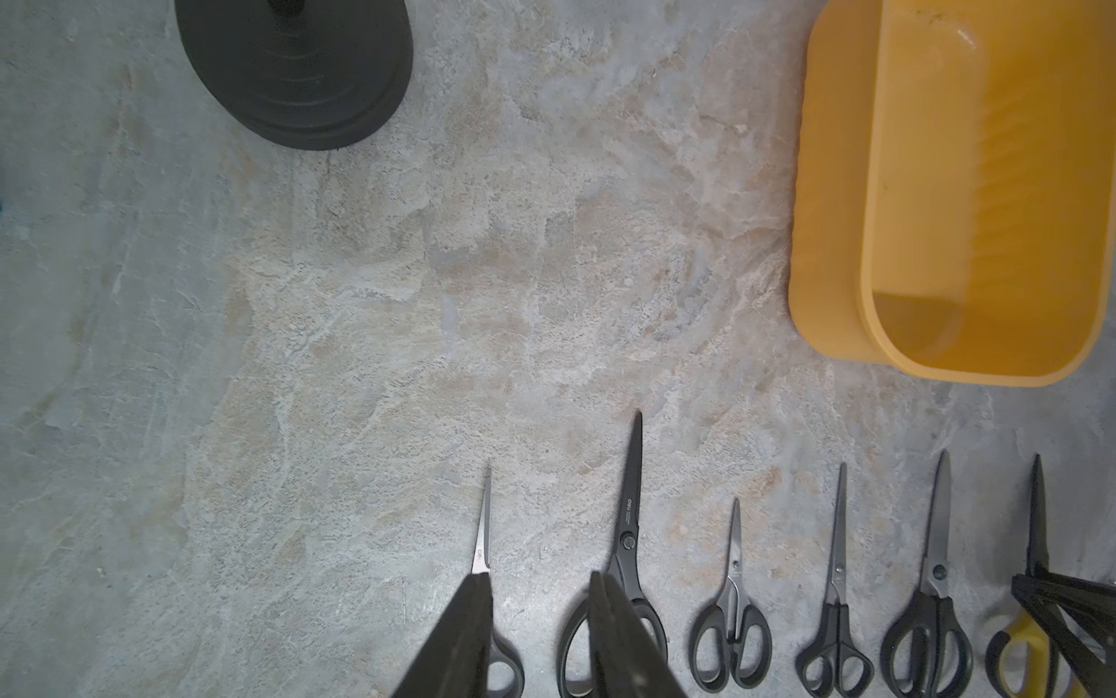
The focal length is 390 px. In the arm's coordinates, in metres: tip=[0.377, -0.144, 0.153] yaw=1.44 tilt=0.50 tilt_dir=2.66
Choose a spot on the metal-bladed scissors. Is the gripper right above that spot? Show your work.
Metal-bladed scissors: at (730, 616)
Where the gripper would land: (506, 447)
Offset right in the picture ~ 0.147 m
Offset up in the picture ~ -0.111 m
Picture right, in the arm's axes = (cos(yaw), sin(yaw)) = (cos(1.44), sin(1.44)) = (0.130, 0.991)
Picture up, in the arm's axes = (-sin(yaw), cos(yaw)) = (-0.991, 0.130)
Move = offset right * picture right + offset up * picture up = 0.147 * (0.130, 0.991) + (-0.111) * (-0.991, 0.130) = (0.129, 0.131) m
New position = tip + move = (0.377, -0.144) + (0.129, 0.131) = (0.506, -0.013) m
Distance to move = sqrt(0.129**2 + 0.131**2) = 0.184 m
Lined up (within 0.02 m)? 0.184 >= 0.02, so no
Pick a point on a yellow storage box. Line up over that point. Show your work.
Yellow storage box: at (951, 241)
Where the gripper would land: (506, 447)
Offset right in the picture ~ 0.314 m
Offset up in the picture ~ 0.125 m
Picture right, in the arm's axes = (cos(yaw), sin(yaw)) = (cos(1.44), sin(1.44)) = (0.130, 0.991)
Picture up, in the arm's axes = (-sin(yaw), cos(yaw)) = (-0.991, 0.130)
Move = offset right * picture right + offset up * picture up = 0.314 * (0.130, 0.991) + 0.125 * (-0.991, 0.130) = (-0.083, 0.327) m
New position = tip + move = (0.377, -0.144) + (-0.083, 0.327) = (0.294, 0.183) m
Distance to move = sqrt((-0.083)**2 + 0.327**2) = 0.337 m
Lined up before moving (within 0.02 m)? 0.337 >= 0.02, so no
